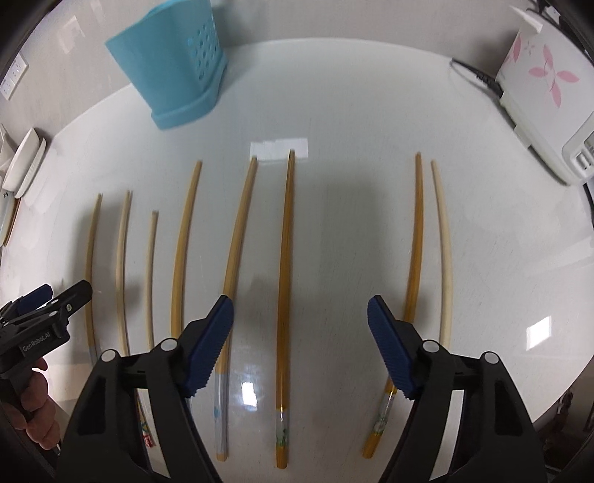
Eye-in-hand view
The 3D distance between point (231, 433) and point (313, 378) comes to 0.076 m.
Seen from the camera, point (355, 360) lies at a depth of 0.128 m.
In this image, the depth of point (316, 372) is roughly 0.127 m.
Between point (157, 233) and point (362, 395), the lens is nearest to point (362, 395).
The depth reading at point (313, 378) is 0.126 m.
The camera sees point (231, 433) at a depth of 0.113 m.
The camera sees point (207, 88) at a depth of 0.186 m.
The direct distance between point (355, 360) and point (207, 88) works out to 0.278 m.
